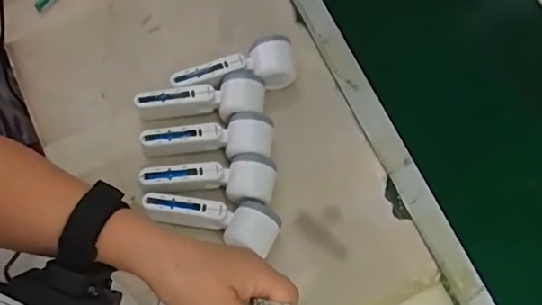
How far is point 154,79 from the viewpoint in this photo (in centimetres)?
68.4

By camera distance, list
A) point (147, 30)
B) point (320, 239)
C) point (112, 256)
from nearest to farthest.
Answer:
1. point (112, 256)
2. point (320, 239)
3. point (147, 30)

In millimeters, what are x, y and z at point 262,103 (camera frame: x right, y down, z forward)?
(-12, -62, 653)

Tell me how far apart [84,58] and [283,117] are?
280 mm

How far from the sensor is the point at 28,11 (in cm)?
68.4

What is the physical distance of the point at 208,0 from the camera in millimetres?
729

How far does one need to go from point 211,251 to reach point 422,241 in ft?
1.335

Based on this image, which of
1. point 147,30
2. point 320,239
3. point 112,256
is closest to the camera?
point 112,256

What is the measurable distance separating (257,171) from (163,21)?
269 millimetres

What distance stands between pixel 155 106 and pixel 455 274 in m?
0.435

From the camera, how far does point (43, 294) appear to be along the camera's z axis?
1.005ft

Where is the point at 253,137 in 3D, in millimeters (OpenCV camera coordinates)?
(-23, -18, 633)

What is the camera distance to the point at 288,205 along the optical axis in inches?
25.42

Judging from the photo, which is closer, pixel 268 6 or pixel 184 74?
pixel 184 74

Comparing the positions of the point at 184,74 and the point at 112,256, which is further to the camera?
the point at 184,74

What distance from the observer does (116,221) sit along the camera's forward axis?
0.320 metres

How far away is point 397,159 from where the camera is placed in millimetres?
688

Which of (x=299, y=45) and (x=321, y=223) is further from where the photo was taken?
(x=299, y=45)

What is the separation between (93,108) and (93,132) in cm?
4.0

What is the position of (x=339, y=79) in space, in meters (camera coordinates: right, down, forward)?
(0.091, -0.097, 0.715)

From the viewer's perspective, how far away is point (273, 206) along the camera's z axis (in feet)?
2.103

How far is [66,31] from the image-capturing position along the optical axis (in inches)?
26.33

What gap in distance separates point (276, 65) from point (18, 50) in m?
0.344
